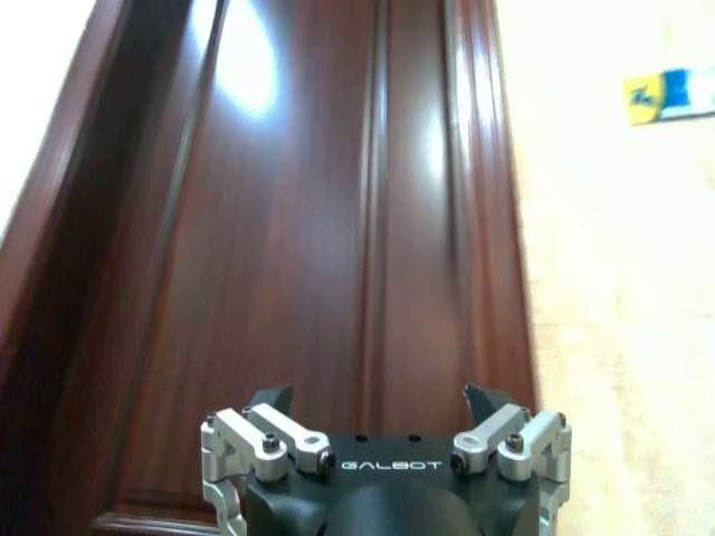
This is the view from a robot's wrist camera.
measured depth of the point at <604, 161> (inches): 15.0
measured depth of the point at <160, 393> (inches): 14.4
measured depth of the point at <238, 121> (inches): 18.5
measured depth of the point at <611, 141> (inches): 15.3
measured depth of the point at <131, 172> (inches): 18.8
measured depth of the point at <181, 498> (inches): 13.8
